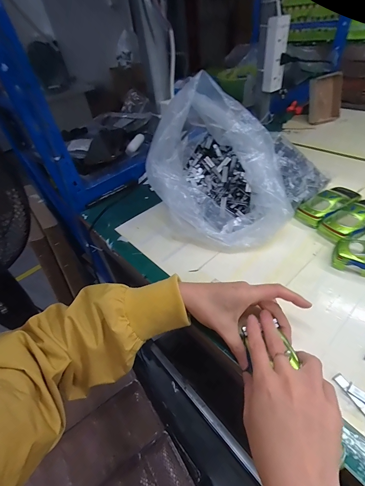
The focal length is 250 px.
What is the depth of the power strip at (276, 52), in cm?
65.4
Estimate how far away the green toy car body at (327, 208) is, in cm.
45.4
